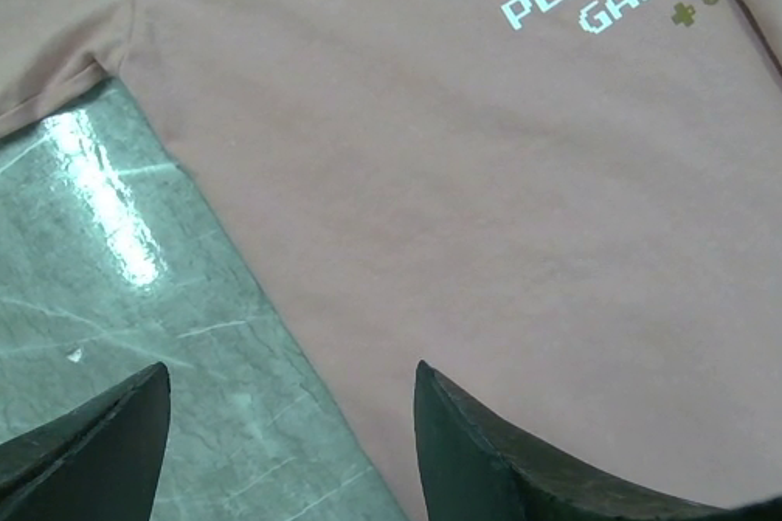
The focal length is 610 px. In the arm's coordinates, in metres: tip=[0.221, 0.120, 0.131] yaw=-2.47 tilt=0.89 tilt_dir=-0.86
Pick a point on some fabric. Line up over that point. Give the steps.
Fabric: pixel (495, 160)
Where the gripper would land: (314, 352)
Error right in the picture ≈ 0.079 m
Error up in the picture ≈ 0.084 m
Picture right, in the arm's axes = (cos(yaw), sin(yaw)) = (cos(-2.47), sin(-2.47)) = (-0.783, -0.622)
Picture up, in the arm's axes = (-sin(yaw), cos(yaw)) = (0.622, -0.783)
Move = error right × picture right + error up × picture up = 0.079 × (-0.783, -0.622) + 0.084 × (0.622, -0.783) = (-0.010, -0.115) m
Target = tip + move = (0.221, 0.120) + (-0.010, -0.115) = (0.211, 0.005) m
Distance to move = √((-0.010)² + (-0.115)²) = 0.115 m
Lined up already (within 0.02 m)? 0.115 ≥ 0.02, so no
